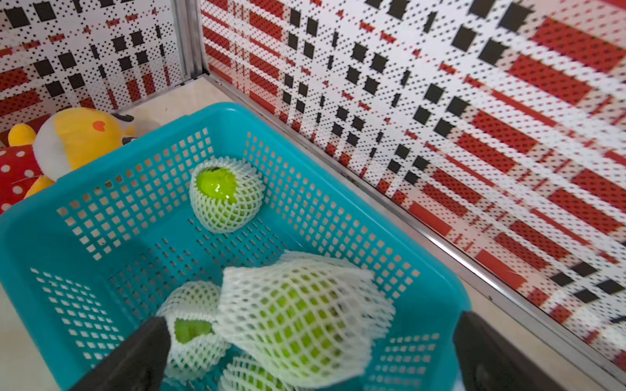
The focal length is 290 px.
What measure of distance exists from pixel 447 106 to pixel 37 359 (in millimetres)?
491

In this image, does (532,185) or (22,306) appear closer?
(22,306)

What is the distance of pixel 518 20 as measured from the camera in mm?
265

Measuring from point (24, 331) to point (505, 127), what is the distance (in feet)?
1.750

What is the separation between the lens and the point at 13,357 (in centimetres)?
27.7

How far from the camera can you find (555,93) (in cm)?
28.4

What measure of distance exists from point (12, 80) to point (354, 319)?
52.1cm

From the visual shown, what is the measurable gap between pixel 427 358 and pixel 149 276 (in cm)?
29.1

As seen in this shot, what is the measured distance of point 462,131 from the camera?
0.364m

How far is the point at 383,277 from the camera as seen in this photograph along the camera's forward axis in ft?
1.079

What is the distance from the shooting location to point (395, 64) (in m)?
0.362

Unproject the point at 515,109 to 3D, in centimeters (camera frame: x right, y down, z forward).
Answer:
(21.6, -8.7, 31.4)

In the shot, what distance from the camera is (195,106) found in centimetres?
50.1

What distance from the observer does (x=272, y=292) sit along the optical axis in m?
0.226

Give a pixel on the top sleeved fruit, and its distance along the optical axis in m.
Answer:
(301, 315), 0.217 m

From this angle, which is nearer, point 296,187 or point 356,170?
point 296,187

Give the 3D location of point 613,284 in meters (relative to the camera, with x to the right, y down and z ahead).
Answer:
(0.358, 0.098, 0.369)

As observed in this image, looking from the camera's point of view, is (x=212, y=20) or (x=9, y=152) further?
(x=212, y=20)
